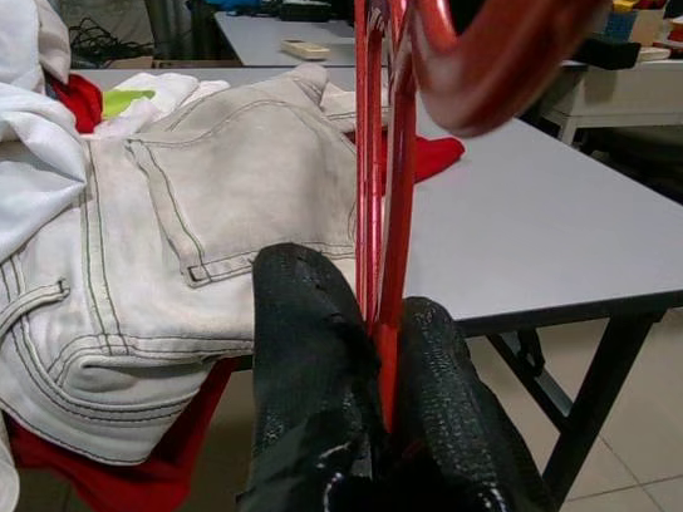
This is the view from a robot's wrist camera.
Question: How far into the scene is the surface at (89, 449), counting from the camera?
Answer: 8.6 in.

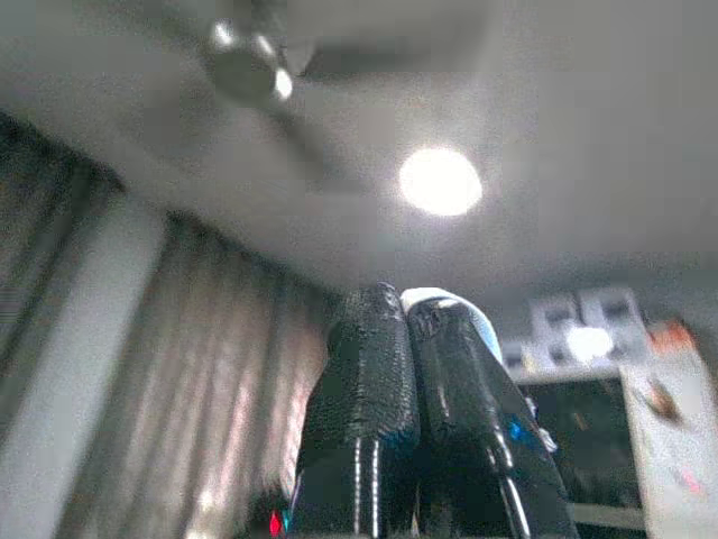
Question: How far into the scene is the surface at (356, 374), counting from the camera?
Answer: 2.5 in.

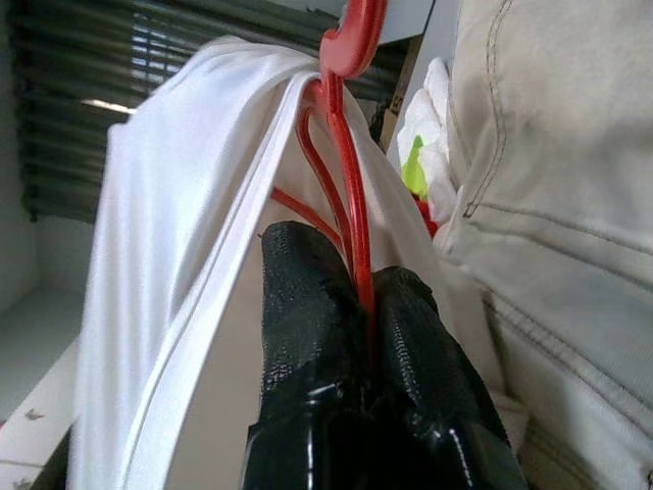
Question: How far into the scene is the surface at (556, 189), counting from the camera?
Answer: 6.4 in.

